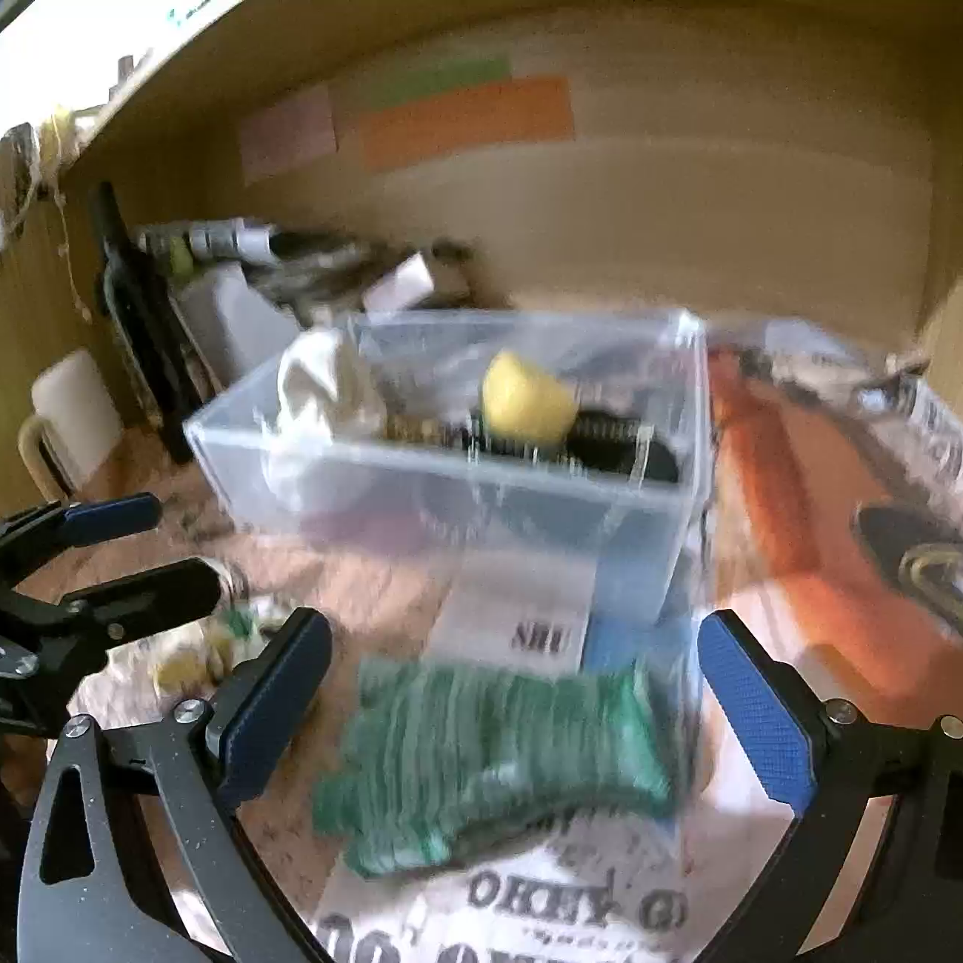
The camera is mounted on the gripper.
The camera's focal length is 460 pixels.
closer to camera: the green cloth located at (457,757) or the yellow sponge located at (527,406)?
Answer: the green cloth
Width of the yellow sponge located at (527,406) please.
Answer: 3.7 centimetres
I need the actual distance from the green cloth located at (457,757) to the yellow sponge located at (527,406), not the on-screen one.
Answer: 14.5 centimetres
